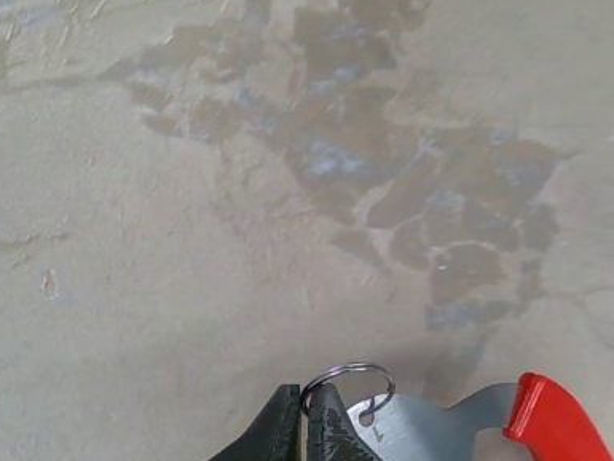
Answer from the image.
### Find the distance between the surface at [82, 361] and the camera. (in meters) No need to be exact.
Roughly 0.20 meters from the viewpoint.

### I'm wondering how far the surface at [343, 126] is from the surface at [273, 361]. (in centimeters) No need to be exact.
Just about 9 centimeters.

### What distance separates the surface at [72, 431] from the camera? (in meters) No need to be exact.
The surface at [72, 431] sits about 0.19 meters away.

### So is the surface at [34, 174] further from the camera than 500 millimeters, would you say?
No.

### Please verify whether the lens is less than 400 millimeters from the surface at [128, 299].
Yes.

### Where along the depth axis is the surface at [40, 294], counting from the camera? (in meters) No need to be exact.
0.20 meters, roughly.

